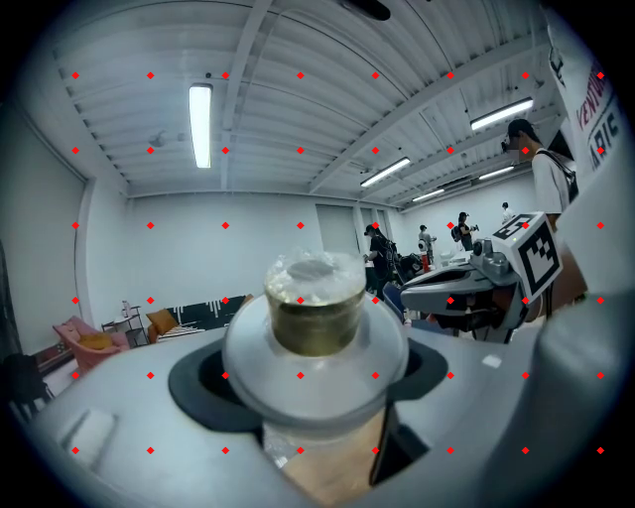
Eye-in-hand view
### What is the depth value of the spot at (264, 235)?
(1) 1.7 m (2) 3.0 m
2

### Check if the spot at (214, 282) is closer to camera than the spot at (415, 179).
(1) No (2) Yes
2

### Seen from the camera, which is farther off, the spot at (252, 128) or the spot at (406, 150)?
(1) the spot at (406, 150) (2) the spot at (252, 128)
1

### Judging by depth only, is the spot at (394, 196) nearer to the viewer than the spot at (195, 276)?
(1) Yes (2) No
2

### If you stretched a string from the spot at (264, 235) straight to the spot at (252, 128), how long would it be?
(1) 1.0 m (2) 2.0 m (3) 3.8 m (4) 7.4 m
2

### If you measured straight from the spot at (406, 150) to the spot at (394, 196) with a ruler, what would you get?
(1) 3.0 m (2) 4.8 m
1

